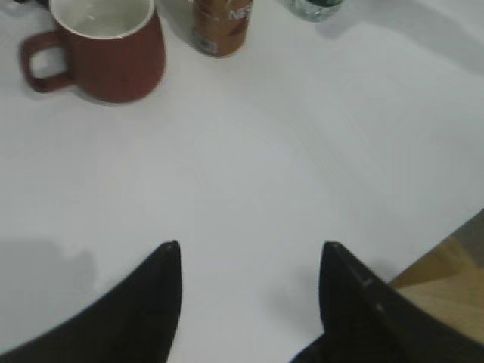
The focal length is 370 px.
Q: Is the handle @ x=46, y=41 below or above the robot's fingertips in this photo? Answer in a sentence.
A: The handle @ x=46, y=41 appears above the robot's fingertips in the photo.
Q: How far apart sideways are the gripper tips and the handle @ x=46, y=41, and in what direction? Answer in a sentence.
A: To line the gripper up with the handle @ x=46, y=41, it needs to move 0.160 m to the left.
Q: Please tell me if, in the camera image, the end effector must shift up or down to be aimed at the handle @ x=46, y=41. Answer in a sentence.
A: Aiming the end effector at the handle @ x=46, y=41 requires, in the camera image, a move up.
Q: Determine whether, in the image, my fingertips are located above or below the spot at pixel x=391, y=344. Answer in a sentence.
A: The fingertips appear above the spot at pixel x=391, y=344 in the image.
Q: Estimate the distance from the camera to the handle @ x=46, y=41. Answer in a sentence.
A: The handle @ x=46, y=41 lies at roughly 0.298 m from the camera.
